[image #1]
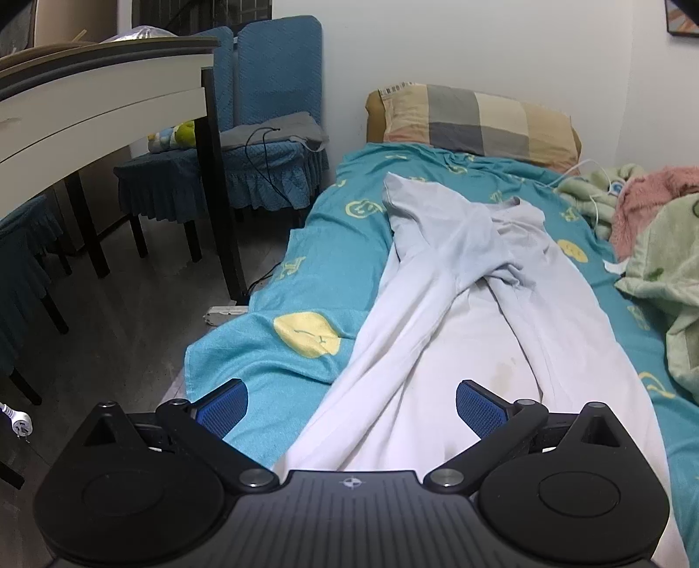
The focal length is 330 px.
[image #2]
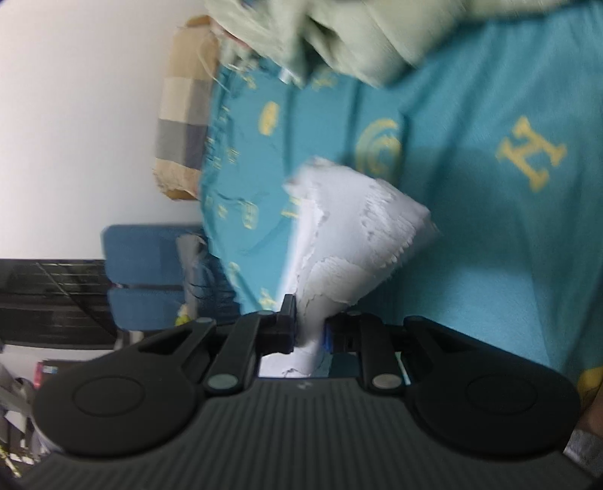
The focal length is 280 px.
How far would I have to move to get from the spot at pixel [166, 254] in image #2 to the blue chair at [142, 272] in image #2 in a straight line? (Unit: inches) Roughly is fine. 7 inches
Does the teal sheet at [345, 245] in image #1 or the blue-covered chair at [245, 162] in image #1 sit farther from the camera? the blue-covered chair
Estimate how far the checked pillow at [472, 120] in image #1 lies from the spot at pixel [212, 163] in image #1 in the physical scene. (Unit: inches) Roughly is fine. 31 inches
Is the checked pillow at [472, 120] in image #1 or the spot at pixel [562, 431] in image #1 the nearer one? the spot at pixel [562, 431] in image #1
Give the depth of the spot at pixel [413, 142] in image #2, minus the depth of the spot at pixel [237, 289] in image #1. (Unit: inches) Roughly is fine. -29 inches
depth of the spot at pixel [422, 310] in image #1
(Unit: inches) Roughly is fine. 12 inches
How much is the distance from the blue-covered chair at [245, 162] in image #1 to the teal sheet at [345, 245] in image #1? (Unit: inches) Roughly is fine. 27 inches
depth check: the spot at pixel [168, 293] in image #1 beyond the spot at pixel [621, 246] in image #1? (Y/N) Y
